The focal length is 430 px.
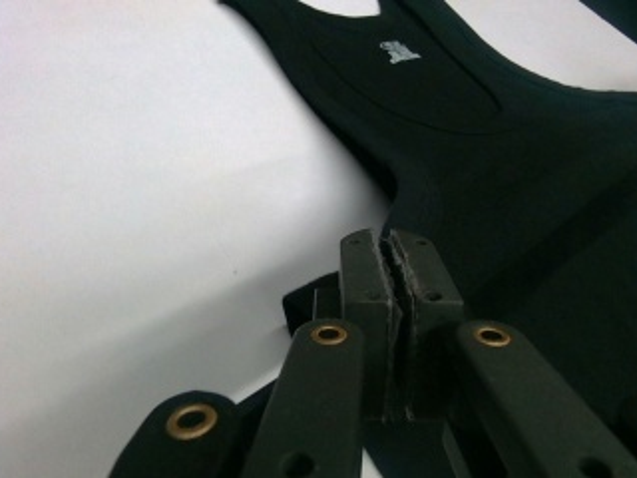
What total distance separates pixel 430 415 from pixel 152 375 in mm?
98

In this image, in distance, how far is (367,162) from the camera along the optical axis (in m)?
0.23

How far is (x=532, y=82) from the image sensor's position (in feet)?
1.09

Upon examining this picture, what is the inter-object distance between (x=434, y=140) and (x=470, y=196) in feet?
0.15

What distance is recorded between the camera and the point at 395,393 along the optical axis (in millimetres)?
83

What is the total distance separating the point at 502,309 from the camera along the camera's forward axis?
20.0cm

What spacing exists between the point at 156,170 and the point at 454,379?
159mm

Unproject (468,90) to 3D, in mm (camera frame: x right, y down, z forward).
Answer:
(109, -107, 305)

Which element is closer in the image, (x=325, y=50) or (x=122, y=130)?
(x=122, y=130)

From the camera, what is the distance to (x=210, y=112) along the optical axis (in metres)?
0.22

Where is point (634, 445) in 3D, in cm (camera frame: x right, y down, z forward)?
(4.0, 2.6, 5.2)

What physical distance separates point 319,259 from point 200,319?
5.6 centimetres

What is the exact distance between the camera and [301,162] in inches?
8.58

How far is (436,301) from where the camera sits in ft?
0.25

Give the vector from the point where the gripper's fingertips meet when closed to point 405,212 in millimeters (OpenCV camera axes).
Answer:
(24, -20, 89)

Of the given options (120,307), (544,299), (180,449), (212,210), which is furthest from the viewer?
(544,299)

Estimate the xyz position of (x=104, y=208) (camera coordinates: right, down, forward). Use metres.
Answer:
(-0.083, -0.012, 0.172)

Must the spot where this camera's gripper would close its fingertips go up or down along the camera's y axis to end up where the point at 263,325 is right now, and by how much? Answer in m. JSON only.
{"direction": "down", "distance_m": 0.025}

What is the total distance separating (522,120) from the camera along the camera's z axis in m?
0.29

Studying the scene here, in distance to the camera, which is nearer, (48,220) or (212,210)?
(48,220)

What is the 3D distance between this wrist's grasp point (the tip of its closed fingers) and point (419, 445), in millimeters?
70

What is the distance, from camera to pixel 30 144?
0.18 metres

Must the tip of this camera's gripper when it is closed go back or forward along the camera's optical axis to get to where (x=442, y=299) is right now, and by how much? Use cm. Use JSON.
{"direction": "back", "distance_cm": 3.5}

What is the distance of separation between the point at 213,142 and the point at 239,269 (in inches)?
2.81

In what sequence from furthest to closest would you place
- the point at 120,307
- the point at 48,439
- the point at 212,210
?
the point at 212,210, the point at 120,307, the point at 48,439

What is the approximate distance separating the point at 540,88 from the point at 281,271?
0.913 feet

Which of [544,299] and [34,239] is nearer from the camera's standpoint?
[34,239]
